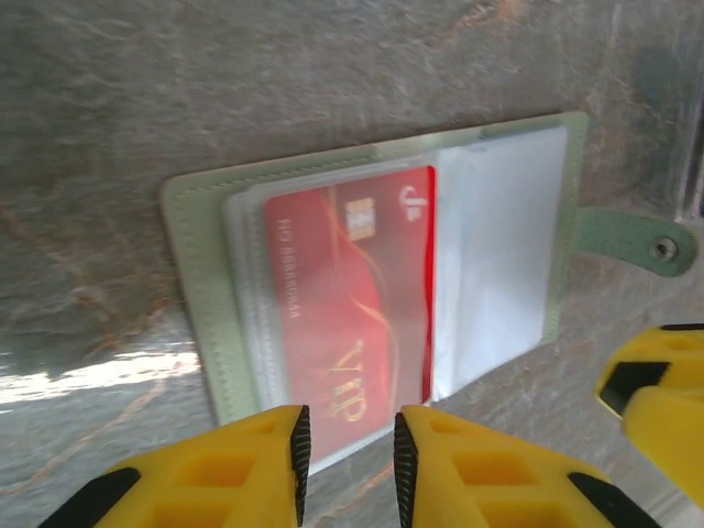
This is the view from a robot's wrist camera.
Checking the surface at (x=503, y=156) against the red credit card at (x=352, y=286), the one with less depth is the red credit card at (x=352, y=286).
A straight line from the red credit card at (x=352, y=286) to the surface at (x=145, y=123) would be 71 mm long.
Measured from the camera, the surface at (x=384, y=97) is 122 mm away.
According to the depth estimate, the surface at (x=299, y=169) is 115 mm from the camera.
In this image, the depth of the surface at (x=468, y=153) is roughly 147 mm.
